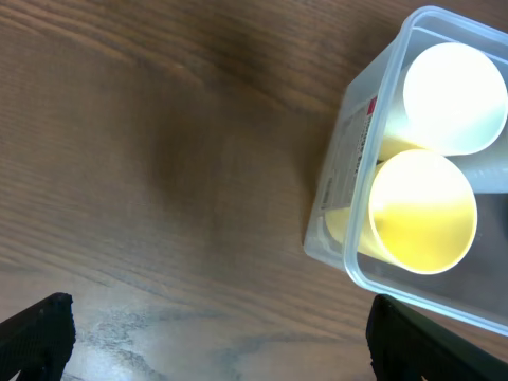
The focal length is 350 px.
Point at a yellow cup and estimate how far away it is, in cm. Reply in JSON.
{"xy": [419, 228], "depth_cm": 25.3}
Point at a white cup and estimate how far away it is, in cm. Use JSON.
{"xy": [448, 115], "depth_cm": 22.6}
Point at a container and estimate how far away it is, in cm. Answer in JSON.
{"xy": [492, 292], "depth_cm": 31.1}
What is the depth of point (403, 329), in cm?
7.6
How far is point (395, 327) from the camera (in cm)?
7.9
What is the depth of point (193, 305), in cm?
27.5
